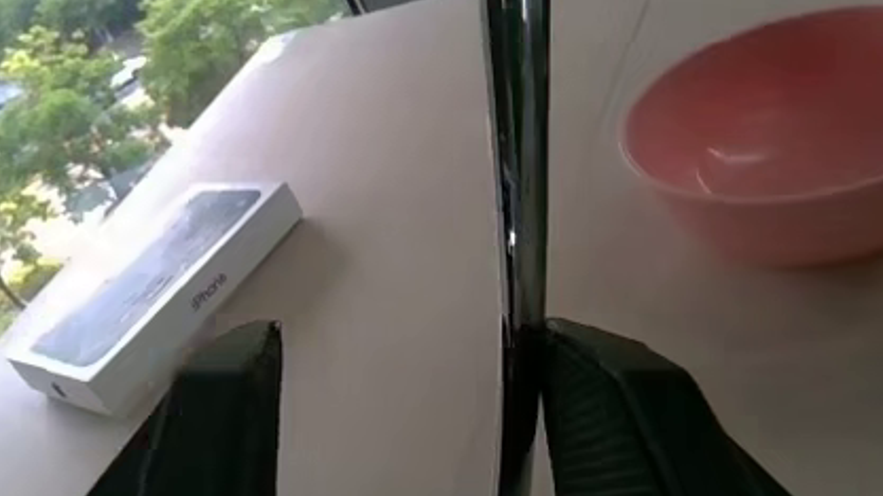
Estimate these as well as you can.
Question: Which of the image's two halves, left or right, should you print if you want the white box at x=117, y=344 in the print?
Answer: left

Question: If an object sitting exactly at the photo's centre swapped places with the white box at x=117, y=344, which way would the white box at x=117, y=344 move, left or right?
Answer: right

